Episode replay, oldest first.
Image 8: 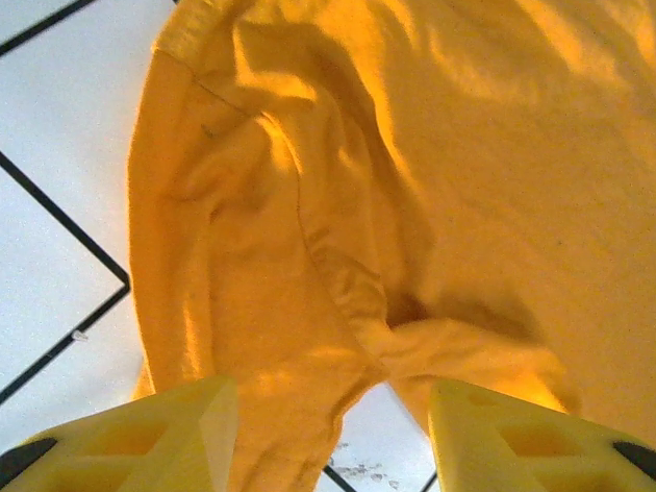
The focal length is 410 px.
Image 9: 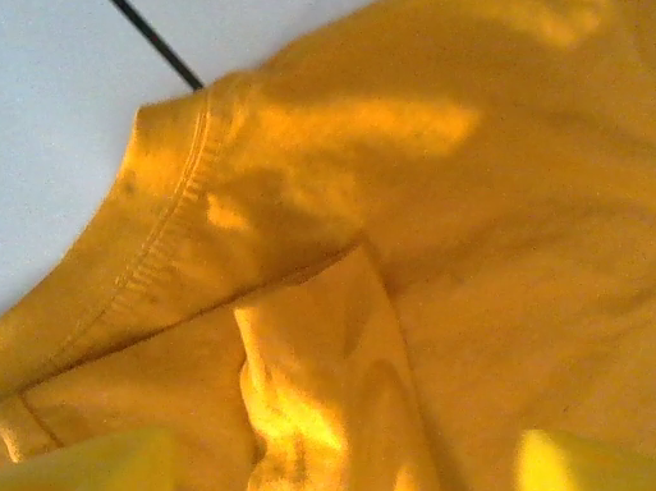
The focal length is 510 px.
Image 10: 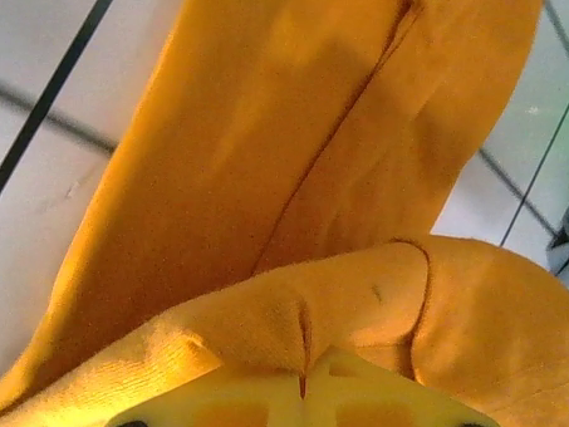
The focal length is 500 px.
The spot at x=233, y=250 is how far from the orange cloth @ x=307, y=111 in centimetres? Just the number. 6.4
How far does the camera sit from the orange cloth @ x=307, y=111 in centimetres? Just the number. 20.2
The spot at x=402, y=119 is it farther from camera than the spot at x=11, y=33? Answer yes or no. yes
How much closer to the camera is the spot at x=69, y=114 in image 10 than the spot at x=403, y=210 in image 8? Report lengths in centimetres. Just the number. 7.7
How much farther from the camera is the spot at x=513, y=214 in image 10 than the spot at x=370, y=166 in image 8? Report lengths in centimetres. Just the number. 12.4
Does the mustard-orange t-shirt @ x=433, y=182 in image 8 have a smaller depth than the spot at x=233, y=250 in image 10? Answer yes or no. no
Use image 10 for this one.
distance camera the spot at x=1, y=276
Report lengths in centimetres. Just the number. 15.6
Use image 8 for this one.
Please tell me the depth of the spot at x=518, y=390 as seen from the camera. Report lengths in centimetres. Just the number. 25.0
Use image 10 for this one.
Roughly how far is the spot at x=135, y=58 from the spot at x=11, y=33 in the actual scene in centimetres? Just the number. 3.6
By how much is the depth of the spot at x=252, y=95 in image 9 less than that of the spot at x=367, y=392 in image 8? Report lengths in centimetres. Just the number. 6.2
